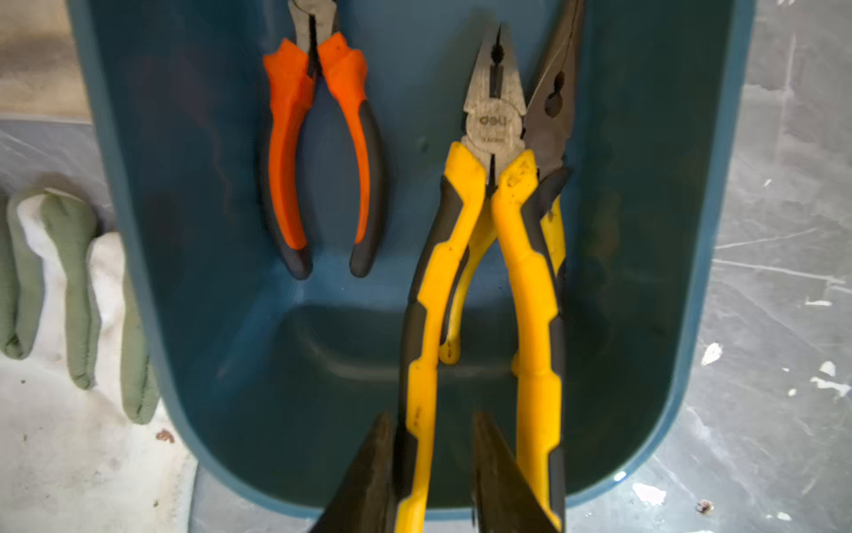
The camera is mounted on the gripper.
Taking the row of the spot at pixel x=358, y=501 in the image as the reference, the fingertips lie above it.
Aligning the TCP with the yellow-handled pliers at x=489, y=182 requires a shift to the right.
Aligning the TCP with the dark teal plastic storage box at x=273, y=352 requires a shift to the left.
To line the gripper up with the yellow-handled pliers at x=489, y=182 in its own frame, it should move 0.018 m right and 0.066 m up.
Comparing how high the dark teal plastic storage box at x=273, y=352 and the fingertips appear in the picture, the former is higher.
